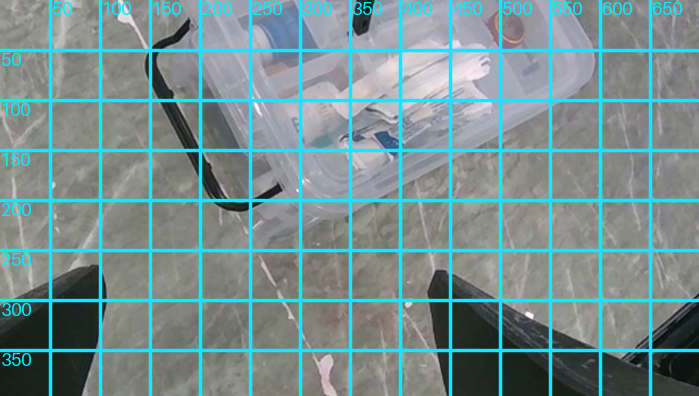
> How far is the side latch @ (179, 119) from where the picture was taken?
Approximately 12.4 in.
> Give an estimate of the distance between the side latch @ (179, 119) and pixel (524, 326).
Approximately 9.9 in.
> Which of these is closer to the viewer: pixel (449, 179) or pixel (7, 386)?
Pixel (7, 386).
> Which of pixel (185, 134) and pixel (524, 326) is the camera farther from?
Pixel (185, 134).
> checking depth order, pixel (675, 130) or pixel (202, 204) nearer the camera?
Pixel (202, 204).
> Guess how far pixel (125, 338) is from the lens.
Approximately 13.7 in.
